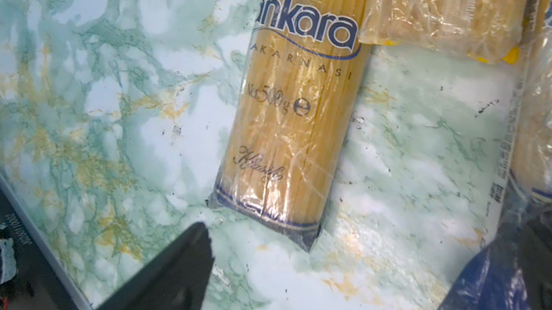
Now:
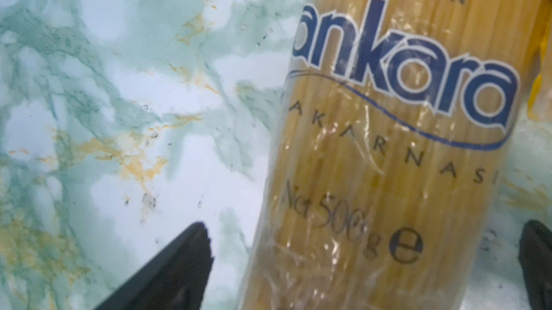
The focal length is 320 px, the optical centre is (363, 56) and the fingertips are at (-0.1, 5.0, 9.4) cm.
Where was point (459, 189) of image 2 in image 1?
[329, 79]
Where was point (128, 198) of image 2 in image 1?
[164, 130]
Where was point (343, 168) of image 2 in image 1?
[273, 71]
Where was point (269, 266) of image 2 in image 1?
[238, 128]
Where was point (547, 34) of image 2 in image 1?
[366, 1]
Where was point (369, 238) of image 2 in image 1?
[284, 104]
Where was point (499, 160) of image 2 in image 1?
[350, 66]
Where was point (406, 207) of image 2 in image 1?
[302, 87]
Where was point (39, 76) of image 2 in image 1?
[112, 61]
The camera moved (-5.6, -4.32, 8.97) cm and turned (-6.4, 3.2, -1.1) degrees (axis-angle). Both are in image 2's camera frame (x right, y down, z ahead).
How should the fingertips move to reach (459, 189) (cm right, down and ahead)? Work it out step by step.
Same point in image 1: (329, 79)
Lens distortion: small
With the camera's turn undone = (329, 79) rotated by (6.4, -3.2, 1.1) degrees = (311, 42)
Parallax in x = 311 − 459 = -148 px
Pixels from centre = 311 − 363 = -52 px
Depth = (focal length × move right − pixels from centre × move ahead) / parallax = (320 × (-5.6) − (-52) × 8.97) / (-148) = (-1792 − (-466.44)) / (-148) = -1325.56 / (-148) = 9.0 cm
Right of the camera ≈ 2.7 cm
Down from the camera ≈ 3.5 cm
Offset = (right, down, depth) − fingertips = (2.7, 3.5, 9.0) − (-0.1, 5.0, 9.4) = (2.8, -1.5, -0.4) cm
Between the fingers? maybe
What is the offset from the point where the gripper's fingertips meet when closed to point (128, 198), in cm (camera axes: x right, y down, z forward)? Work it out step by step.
Same point in image 1: (164, 130)
Lens distortion: small
With the camera's turn undone = (164, 130) rotated by (6.4, -3.2, 1.1) degrees = (141, 91)
Parallax in y = 91 − 198 = -107 px
Pixels from centre = 91 − 56 = 35 px
Depth = (focal length × move down − pixels from centre × move ahead) / parallax = (320 × (-4.32) − 35 × 8.97) / (-107) = (-1382.4 − 313.95) / (-107) = -1696.35 / (-107) = 15.9 cm
Right of the camera ≈ -11.8 cm
Down from the camera ≈ 6.6 cm
Offset = (right, down, depth) − fingertips = (-11.8, 6.6, 15.9) − (-0.1, 5.0, 9.4) = (-11.7, 1.6, 6.5) cm
Between the fingers? no
